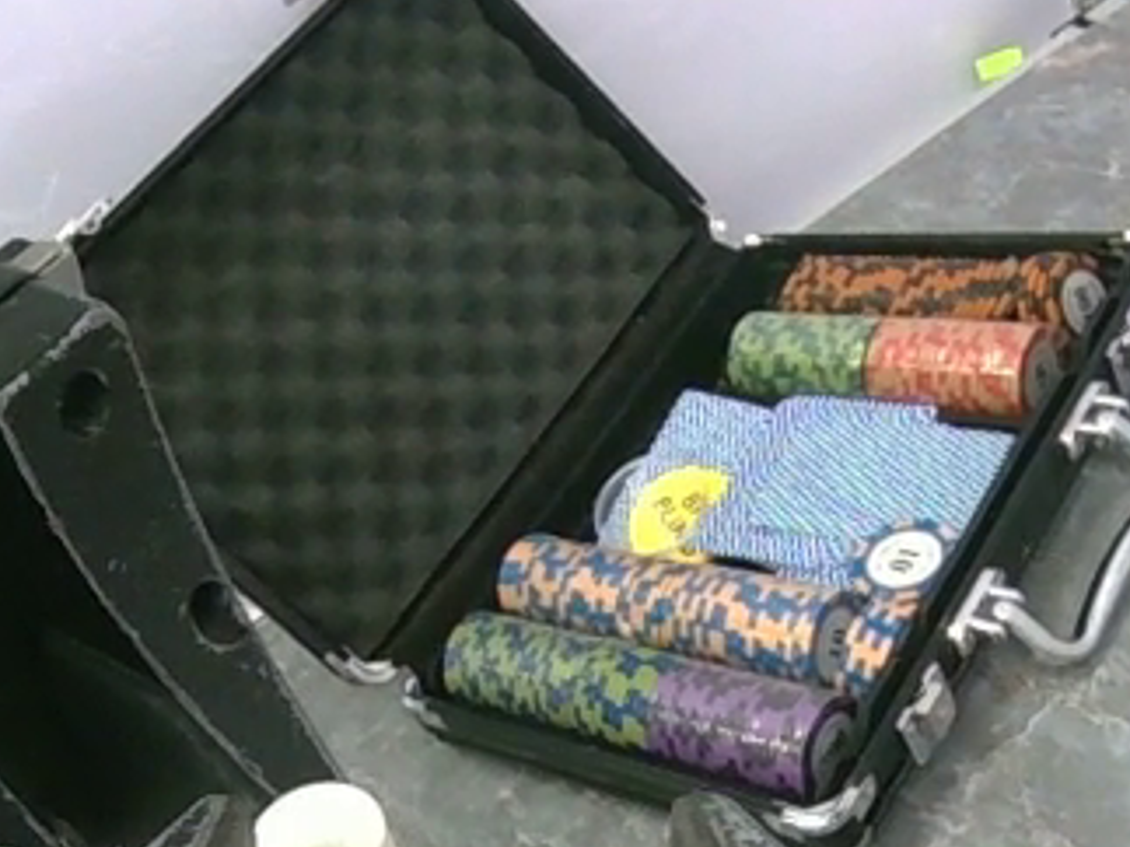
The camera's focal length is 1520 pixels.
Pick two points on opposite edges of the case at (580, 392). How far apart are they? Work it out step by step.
True size: about 41.1 cm
Endpoints: (121, 199), (1111, 616)
Size in the image = sqrt((1111 - 121)^2 + (616 - 199)^2) = 1074 px
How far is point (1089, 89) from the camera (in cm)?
74.5
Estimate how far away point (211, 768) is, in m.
0.195
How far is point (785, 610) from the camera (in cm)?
54.0
